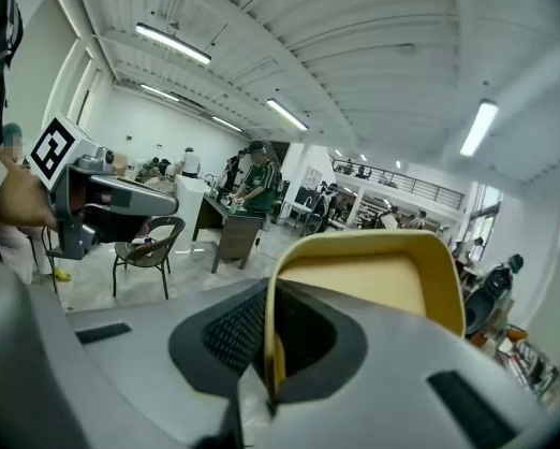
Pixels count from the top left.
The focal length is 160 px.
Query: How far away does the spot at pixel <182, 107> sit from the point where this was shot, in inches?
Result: 157.4 inches
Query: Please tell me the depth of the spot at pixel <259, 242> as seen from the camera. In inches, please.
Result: 120.1 inches
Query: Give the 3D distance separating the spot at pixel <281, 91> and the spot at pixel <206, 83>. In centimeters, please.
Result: 192.9 centimeters
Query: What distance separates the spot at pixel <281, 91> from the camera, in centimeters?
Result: 239.4 centimeters
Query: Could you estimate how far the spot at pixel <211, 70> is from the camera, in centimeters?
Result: 206.6 centimeters
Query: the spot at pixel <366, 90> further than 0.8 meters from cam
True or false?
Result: true
